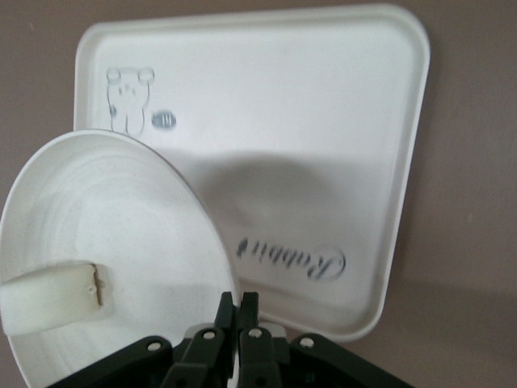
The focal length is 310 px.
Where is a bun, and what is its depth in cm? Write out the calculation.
Position in the image: (48, 301)
Edge pixels: (42, 268), (57, 328)
Size in the image = √((57 − 42)² + (328 − 268)²) = 62 px
Actual size ≈ 4.1 cm
Distance from the camera = focal length × actual size / size in the image = 310 × 4.1 / 62 = 20.5 cm
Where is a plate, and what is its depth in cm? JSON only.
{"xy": [122, 242], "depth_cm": 20.9}
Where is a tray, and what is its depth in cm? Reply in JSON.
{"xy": [307, 162], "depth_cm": 22.3}
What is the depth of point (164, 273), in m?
0.20
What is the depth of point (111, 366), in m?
0.10
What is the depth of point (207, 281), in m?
0.18
